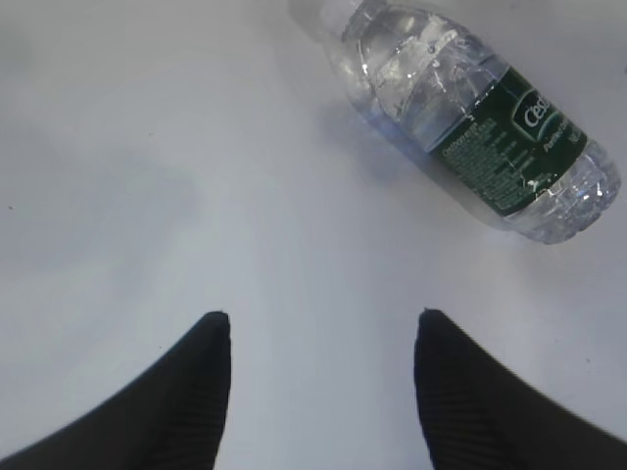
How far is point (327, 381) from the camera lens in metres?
0.284

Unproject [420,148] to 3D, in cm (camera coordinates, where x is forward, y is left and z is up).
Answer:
(29.0, -6.4, 4.2)

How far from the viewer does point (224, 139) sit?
286 millimetres

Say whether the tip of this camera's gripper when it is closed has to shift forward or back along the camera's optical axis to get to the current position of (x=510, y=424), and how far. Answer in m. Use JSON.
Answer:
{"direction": "back", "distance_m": 0.049}

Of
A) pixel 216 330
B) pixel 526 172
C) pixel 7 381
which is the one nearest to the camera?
pixel 216 330

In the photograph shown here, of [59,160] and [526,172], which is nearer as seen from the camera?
[526,172]

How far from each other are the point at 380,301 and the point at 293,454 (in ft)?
0.336

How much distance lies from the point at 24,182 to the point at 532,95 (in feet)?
0.921

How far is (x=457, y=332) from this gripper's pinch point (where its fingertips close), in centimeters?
3.4

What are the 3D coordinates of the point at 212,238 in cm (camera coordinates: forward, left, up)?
(28.4, 6.0, -1.2)

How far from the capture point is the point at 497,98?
0.772ft

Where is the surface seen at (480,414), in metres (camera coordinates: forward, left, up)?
(0.078, -0.027, -0.031)

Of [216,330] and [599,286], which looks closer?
[216,330]

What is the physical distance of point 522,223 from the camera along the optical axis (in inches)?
10.05

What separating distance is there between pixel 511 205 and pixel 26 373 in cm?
28.5

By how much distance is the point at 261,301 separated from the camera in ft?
0.931

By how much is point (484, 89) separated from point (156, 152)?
18.4cm

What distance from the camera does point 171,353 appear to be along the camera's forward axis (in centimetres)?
9.6

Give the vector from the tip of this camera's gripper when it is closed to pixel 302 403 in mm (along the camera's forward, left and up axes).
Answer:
(163, 9, -77)

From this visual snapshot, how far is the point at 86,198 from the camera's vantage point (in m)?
0.282

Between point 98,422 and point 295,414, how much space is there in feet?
0.745

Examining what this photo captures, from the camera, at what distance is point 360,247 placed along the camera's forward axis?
0.940 ft

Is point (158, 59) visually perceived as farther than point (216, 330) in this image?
Yes

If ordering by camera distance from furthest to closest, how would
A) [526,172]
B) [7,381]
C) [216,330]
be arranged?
[7,381] > [526,172] > [216,330]

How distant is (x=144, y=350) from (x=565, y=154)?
0.249m

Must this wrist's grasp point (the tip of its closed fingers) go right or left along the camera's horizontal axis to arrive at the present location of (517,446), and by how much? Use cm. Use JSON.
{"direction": "right", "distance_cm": 2.5}

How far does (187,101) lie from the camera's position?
286mm
